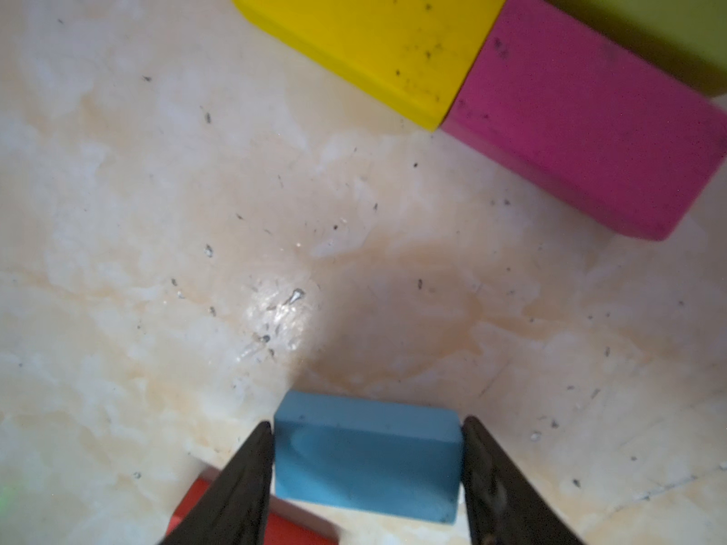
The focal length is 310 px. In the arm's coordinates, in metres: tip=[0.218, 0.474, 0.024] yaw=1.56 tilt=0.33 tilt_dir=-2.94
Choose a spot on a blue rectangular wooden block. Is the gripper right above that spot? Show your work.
Blue rectangular wooden block: pixel (366, 462)
Going straight down, the gripper lands at: (360, 442)
Offset right in the image ≈ 0.002 m
Offset up in the image ≈ -0.003 m
Image right, in the arm's axes = (cos(yaw), sin(yaw)) = (cos(1.56), sin(1.56)) = (0.011, 1.000)
Image up, in the arm's axes = (-sin(yaw), cos(yaw)) = (-1.000, 0.011)
Move = offset right · image right + offset up · image up = 0.002 · (0.011, 1.000) + (-0.003) · (-1.000, 0.011) = (0.003, 0.002) m
New position = tip + move = (0.218, 0.474) + (0.003, 0.002) = (0.221, 0.476) m
Distance to move = √(0.003² + 0.002²) = 0.004 m
Lined up (within 0.02 m)? 0.004 < 0.02, so yes
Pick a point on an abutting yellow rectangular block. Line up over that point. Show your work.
Abutting yellow rectangular block: pixel (373, 43)
Going straight down, the gripper lands at: (360, 442)
Offset right in the image ≈ 0.004 m
Offset up in the image ≈ 0.102 m
Image right, in the arm's axes = (cos(yaw), sin(yaw)) = (cos(1.56), sin(1.56)) = (0.011, 1.000)
Image up, in the arm's axes = (-sin(yaw), cos(yaw)) = (-1.000, 0.011)
Move = offset right · image right + offset up · image up = 0.004 · (0.011, 1.000) + 0.102 · (-1.000, 0.011) = (-0.102, 0.005) m
New position = tip + move = (0.218, 0.474) + (-0.102, 0.005) = (0.116, 0.479) m
Distance to move = √((-0.102)² + 0.005²) = 0.102 m
Lined up before moving (within 0.02 m)? 0.102 ≥ 0.02, so no
